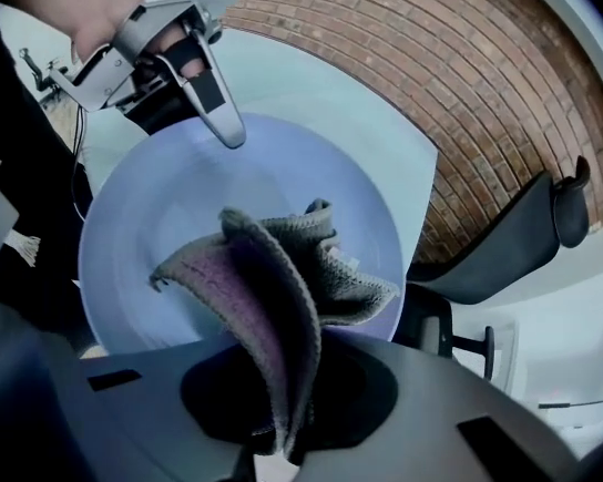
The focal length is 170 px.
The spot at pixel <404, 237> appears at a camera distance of 198 mm.
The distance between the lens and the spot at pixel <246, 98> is 208 mm.
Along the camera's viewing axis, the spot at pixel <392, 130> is 335 mm out.
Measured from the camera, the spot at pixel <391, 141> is 303 mm away.
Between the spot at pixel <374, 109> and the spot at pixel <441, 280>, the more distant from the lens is the spot at pixel <441, 280>.
